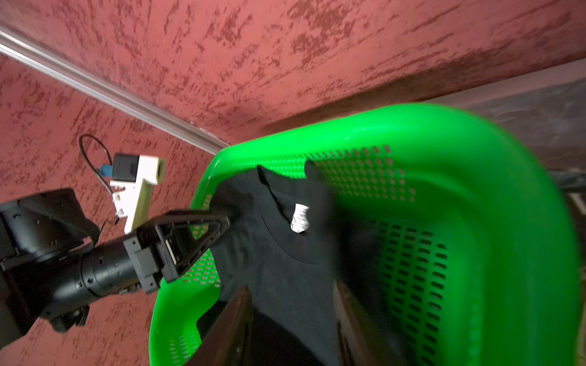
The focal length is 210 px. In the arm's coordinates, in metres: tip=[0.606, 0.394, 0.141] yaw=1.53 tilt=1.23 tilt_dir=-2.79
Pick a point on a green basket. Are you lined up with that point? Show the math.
Green basket: pixel (458, 197)
Where the gripper would land if lowered vertically: (400, 311)
Error right in the picture ~ 0.069 m
Error up in the picture ~ 0.049 m
Picture right, in the arm's axes = (cos(yaw), sin(yaw)) = (cos(1.53), sin(1.53)) = (0.041, 0.999)
Picture up, in the arm's axes = (-sin(yaw), cos(yaw)) = (-0.999, 0.041)
Move = error right * picture right + error up * picture up = 0.069 * (0.041, 0.999) + 0.049 * (-0.999, 0.041) = (-0.046, 0.071) m
New position = tip + move = (0.606, 0.394) + (-0.046, 0.071) = (0.560, 0.465) m
Distance to move = sqrt((-0.046)**2 + 0.071**2) = 0.085 m
Lined up (within 0.02 m)? 0.085 >= 0.02, so no
